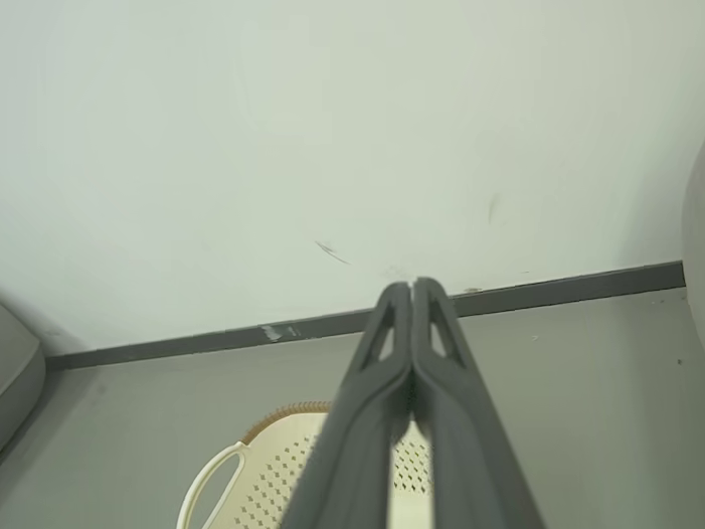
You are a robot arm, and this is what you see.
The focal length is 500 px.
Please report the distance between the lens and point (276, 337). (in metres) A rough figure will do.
Around 0.89 m.

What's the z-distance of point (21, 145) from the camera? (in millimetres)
Around 742 mm.

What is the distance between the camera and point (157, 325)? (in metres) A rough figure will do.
Around 0.96 m.

